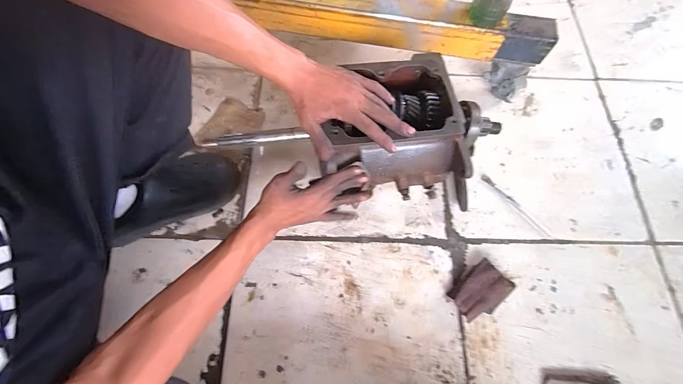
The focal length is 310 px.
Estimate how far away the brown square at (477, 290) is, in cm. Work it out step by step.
Edge pixels: (500, 271), (460, 312)
True size ≈ 10.2 cm
Size in pixels = sqrt((500 - 460)^2 + (312 - 271)^2) = 57 px
Depth = focal length * true size / size in pixels = 310 * 10.2 / 57 = 55.5 cm
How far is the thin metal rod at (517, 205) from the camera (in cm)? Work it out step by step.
Edge pixels: (480, 176), (550, 237)
True size ≈ 18.6 cm
Size in pixels = sqrt((550 - 480)^2 + (237 - 176)^2) = 93 px
Depth = focal length * true size / size in pixels = 310 * 18.6 / 93 = 62.0 cm
